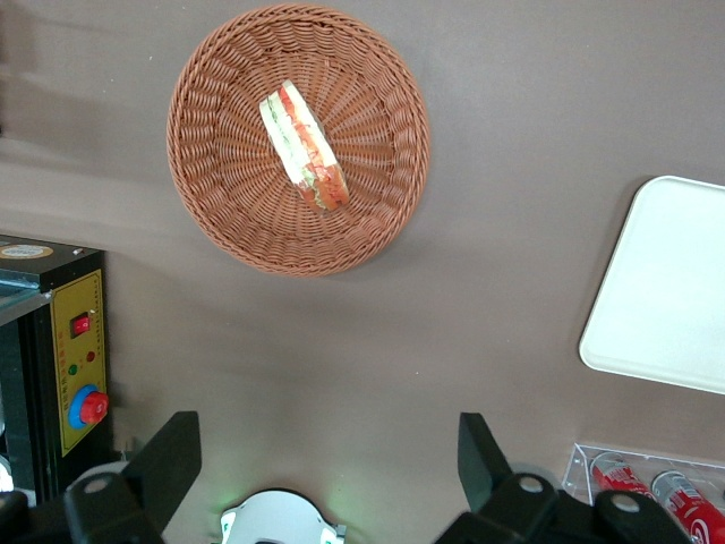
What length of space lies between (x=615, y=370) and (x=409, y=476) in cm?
33.9

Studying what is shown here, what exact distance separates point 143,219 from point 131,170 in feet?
0.206

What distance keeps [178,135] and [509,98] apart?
0.381m

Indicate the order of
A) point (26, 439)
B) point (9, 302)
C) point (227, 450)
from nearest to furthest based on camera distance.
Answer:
point (9, 302), point (26, 439), point (227, 450)

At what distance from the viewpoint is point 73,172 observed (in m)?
0.561

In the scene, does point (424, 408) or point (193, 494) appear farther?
point (193, 494)

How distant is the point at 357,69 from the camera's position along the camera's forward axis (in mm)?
499

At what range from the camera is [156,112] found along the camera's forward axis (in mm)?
535

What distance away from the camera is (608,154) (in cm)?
52.4

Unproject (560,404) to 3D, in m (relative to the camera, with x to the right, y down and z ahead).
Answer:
(0.279, 0.181, 0.628)

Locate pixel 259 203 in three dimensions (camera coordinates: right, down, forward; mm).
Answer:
(-132, -93, 549)

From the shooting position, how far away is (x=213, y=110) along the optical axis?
0.516 meters

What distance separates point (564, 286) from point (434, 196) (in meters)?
0.210

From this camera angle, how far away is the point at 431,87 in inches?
20.16

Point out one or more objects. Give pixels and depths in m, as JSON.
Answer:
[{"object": "round reddish-brown wicker basket", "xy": [216, 217], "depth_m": 0.531}, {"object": "red button", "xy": [91, 356], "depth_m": 0.589}, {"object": "sandwich", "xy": [304, 146], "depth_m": 0.437}, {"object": "cream tray", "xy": [674, 285], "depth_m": 0.566}]

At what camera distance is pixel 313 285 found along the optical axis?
1.940ft

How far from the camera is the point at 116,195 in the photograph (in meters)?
0.567

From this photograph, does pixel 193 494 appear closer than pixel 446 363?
No
